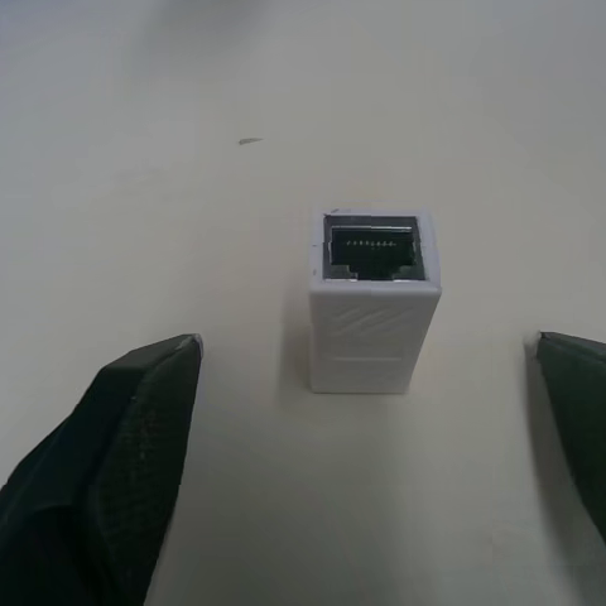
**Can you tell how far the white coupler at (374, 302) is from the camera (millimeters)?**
79

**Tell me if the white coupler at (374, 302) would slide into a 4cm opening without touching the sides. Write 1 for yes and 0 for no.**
1

